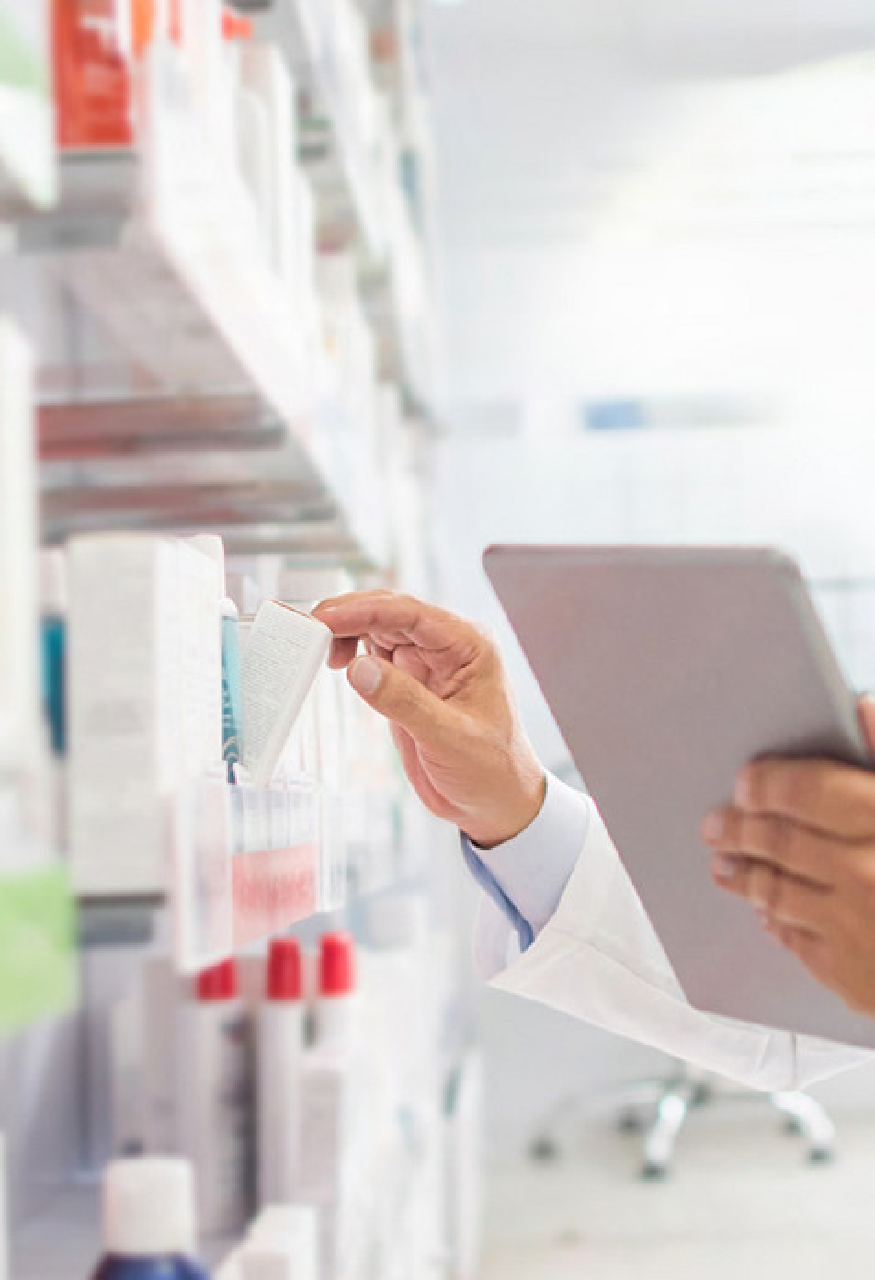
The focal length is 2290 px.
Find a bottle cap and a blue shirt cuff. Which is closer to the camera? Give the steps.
Bottle cap: pixel (149, 1209), depth ≈ 99.4 cm
Blue shirt cuff: pixel (534, 861), depth ≈ 131.4 cm
Depths: 99.4 < 131.4
Closer: bottle cap
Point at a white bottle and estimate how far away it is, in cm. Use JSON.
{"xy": [217, 1100], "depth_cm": 143.2}
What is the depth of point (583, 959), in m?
1.326
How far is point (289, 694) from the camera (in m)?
0.996
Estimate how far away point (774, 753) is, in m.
0.930
